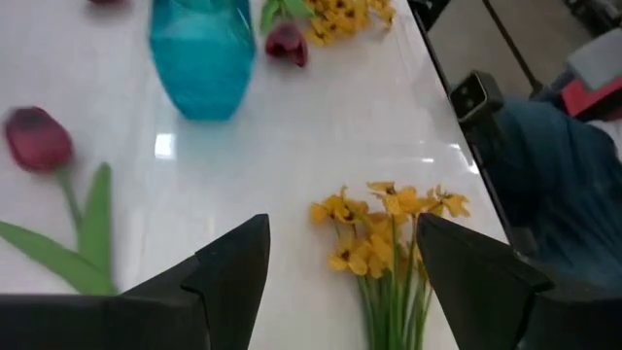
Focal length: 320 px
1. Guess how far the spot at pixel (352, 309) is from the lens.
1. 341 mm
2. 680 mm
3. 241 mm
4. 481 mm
3. 241 mm
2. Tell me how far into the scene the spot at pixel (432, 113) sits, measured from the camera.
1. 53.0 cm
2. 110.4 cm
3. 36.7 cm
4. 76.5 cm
3. 36.7 cm
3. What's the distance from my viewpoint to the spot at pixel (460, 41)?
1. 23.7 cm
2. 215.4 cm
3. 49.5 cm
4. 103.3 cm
2. 215.4 cm
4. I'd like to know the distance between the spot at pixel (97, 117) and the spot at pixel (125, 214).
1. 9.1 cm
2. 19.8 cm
1. 9.1 cm
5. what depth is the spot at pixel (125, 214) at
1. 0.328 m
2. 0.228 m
2. 0.228 m
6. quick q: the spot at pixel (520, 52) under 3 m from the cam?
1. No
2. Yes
2. Yes
